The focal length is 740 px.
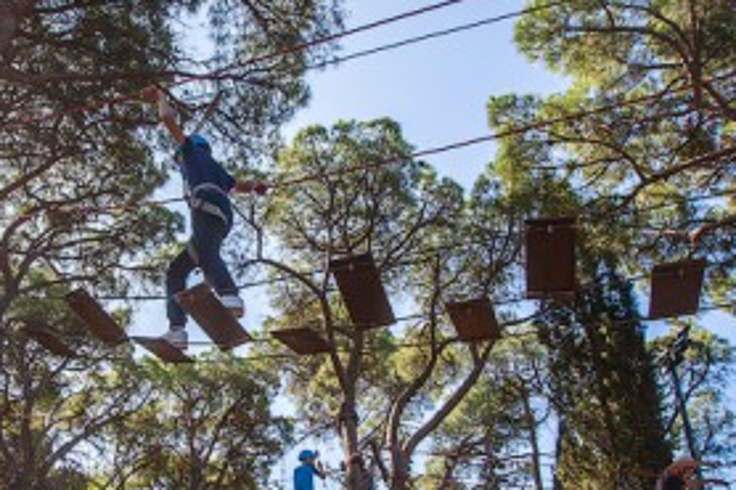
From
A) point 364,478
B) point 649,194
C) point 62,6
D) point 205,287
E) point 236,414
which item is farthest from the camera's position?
point 236,414

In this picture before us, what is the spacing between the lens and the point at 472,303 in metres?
7.30

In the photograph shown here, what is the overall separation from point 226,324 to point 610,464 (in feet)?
36.0

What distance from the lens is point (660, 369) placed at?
18.7 meters

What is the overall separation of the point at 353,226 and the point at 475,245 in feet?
7.57

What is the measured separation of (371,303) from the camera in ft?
23.5

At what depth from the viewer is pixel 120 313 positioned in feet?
42.6

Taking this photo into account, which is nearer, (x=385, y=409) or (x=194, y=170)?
(x=194, y=170)

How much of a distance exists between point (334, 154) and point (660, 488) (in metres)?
7.92

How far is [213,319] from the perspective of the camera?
273 inches

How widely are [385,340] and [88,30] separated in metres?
9.41

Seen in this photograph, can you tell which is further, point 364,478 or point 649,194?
point 649,194

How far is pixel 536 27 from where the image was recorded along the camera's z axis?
1241cm

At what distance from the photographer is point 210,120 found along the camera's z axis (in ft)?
36.3

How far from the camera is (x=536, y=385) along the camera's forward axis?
19333 millimetres

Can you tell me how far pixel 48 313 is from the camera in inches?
604

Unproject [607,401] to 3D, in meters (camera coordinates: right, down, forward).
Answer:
(4.77, 3.29, 15.86)

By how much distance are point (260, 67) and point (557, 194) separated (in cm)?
545

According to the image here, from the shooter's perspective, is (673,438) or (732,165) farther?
(673,438)

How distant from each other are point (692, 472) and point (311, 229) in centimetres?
757

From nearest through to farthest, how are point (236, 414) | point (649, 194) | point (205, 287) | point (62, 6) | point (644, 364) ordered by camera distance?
point (205, 287) < point (62, 6) < point (649, 194) < point (644, 364) < point (236, 414)

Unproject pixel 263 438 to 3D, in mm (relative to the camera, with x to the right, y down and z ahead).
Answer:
(-3512, 6395, 23557)

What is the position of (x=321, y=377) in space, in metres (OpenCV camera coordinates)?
(-1.20, 3.23, 17.60)
